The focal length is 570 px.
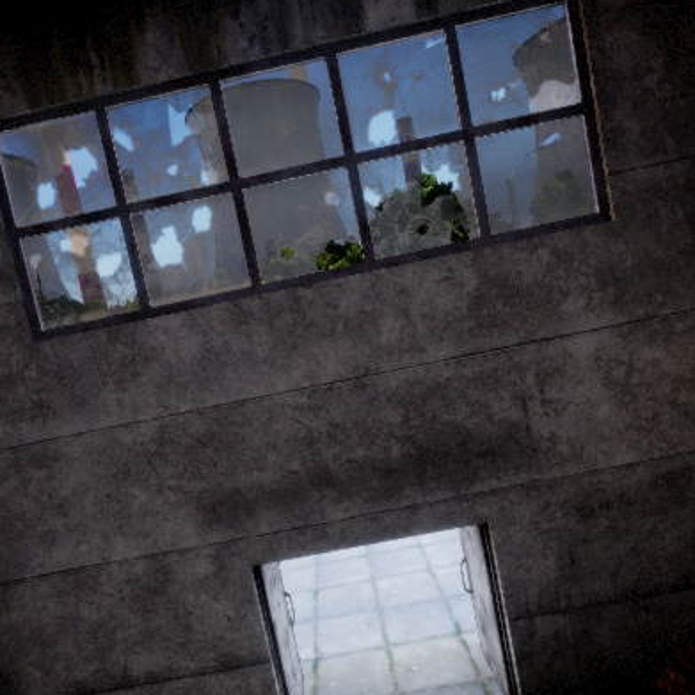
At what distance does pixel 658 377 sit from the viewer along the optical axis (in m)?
5.62

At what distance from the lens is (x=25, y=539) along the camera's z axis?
5.35m

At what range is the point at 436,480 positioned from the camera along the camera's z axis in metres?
5.55

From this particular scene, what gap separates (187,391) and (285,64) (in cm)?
318

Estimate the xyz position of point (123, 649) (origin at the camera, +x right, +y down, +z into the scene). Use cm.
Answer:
(-229, 308, 546)

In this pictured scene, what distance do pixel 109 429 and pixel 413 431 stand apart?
9.70 ft

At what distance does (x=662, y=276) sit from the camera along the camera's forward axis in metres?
5.57

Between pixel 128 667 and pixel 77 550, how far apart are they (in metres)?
1.33

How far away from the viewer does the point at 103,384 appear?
532cm

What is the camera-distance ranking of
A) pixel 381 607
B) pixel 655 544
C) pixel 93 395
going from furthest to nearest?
1. pixel 381 607
2. pixel 655 544
3. pixel 93 395

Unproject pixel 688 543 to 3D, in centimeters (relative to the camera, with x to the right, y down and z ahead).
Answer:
(326, 191, 572)

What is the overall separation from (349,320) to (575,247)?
2.18m

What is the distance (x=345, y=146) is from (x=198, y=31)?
1.69 m

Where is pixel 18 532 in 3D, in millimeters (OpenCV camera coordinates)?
(-3305, 1856, 5341)

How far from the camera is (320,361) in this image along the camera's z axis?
5.43 meters

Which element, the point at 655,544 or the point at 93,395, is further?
the point at 655,544

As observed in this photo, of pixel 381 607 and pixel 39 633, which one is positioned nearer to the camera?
pixel 39 633

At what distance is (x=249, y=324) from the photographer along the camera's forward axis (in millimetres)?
5371

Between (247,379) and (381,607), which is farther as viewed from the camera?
(381,607)

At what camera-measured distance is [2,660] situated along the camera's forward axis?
539 centimetres

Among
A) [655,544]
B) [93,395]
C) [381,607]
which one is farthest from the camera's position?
[381,607]

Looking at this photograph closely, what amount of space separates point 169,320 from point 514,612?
14.5 ft

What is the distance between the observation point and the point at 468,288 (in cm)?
548
